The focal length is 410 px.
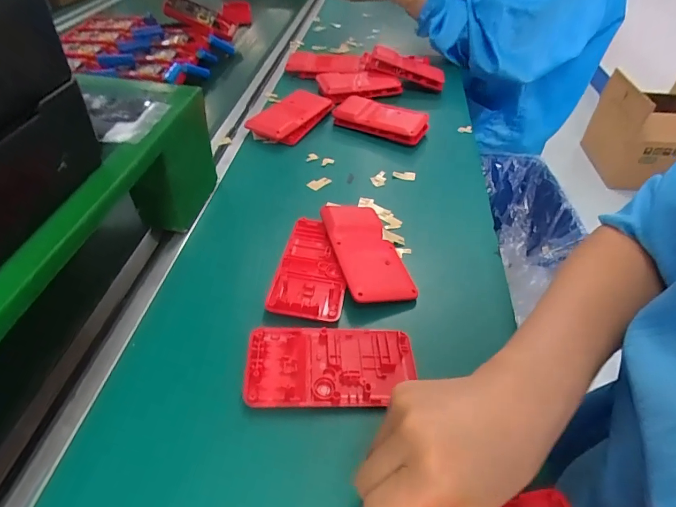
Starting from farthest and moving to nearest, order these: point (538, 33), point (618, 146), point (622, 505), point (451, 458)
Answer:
1. point (618, 146)
2. point (538, 33)
3. point (622, 505)
4. point (451, 458)

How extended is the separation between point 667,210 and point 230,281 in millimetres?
474

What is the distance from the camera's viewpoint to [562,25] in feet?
2.245

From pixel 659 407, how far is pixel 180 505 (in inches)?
20.86

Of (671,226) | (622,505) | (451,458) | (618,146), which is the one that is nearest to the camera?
(451,458)

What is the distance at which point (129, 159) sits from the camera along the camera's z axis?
0.991ft

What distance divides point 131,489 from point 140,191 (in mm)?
376

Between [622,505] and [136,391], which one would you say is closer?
[622,505]

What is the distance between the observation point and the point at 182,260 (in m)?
0.550

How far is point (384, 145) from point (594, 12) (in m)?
0.470

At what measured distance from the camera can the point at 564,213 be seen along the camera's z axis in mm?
700

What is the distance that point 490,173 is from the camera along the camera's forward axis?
0.815 m

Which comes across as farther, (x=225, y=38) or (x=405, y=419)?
(x=225, y=38)

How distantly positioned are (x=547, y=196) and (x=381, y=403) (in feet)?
2.044

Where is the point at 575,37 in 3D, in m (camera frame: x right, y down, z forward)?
(0.405, -0.368, 0.704)

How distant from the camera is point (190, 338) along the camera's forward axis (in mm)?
566

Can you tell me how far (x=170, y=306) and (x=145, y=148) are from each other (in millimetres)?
304

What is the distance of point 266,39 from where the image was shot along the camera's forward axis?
3.721 feet

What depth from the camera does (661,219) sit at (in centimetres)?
27.8

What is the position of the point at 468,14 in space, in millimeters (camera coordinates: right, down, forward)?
(215, -394, 680)

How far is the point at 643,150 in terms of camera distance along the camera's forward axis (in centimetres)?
152.1

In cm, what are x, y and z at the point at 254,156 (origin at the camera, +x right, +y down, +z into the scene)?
(-10.2, -11.9, 50.7)

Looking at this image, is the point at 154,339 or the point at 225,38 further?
the point at 225,38
